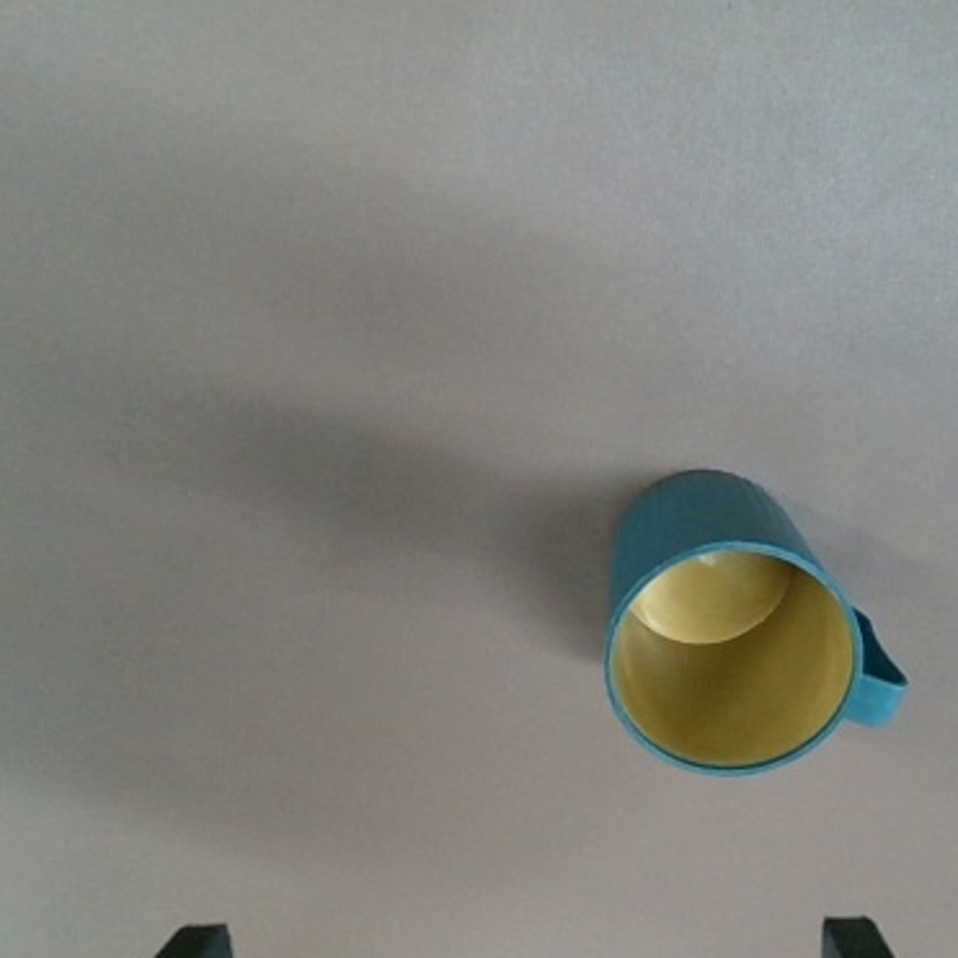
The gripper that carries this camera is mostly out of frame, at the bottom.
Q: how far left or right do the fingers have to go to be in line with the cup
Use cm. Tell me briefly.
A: Roughly 6.9 cm right.
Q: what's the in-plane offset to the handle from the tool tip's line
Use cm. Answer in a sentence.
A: That's 10.7 cm right and 0.2 cm up.
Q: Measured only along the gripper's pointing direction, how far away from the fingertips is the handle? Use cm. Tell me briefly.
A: About 16.9 cm, forward only.
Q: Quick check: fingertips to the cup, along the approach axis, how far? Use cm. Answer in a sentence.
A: The cup is 22.7 cm ahead.
